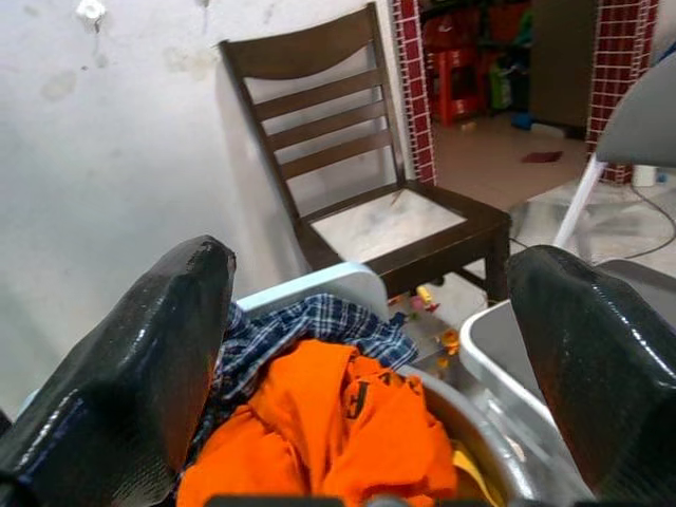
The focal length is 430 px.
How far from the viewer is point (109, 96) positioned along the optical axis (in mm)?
925

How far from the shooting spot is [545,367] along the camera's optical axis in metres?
0.085

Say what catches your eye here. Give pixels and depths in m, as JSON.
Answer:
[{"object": "orange garment", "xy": [317, 421], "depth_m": 0.264}]

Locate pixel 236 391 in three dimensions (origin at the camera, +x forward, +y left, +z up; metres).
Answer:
(0.334, 0.081, -0.112)

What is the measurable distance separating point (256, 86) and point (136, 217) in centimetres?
43.3

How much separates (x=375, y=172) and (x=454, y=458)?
3.188 feet

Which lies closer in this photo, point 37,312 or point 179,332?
point 179,332

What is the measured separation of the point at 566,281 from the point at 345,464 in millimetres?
196

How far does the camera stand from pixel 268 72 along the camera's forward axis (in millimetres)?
1001

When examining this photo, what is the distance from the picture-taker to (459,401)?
0.345 metres

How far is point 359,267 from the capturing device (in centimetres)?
45.8

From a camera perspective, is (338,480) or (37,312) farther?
(37,312)

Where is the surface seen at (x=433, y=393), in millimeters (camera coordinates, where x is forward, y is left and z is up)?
(361, -81, -123)

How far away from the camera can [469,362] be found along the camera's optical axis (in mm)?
600

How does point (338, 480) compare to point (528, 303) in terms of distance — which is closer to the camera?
point (528, 303)

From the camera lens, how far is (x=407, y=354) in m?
0.399

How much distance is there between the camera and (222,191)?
1.094 metres

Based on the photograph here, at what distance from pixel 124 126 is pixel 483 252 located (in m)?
0.838
